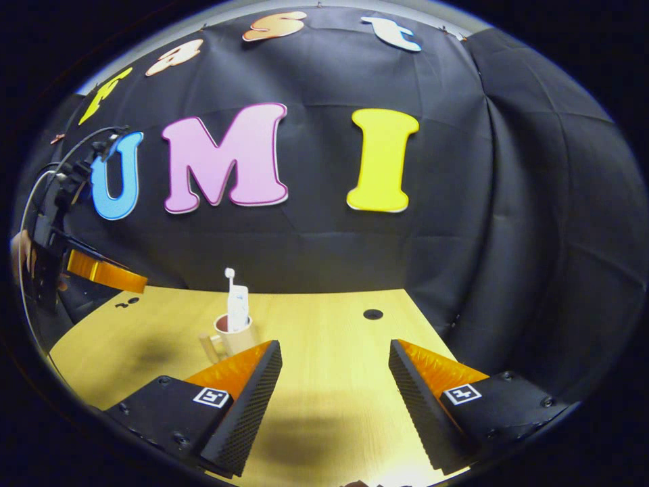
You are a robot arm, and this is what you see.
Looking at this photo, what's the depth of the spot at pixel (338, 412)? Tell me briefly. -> It's about 25.1 cm away.
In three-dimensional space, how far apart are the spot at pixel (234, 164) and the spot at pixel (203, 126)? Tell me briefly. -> They're about 17.5 cm apart.
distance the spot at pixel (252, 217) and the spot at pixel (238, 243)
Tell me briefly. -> About 10.3 cm.
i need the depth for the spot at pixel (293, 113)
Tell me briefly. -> Close to 47.7 cm.
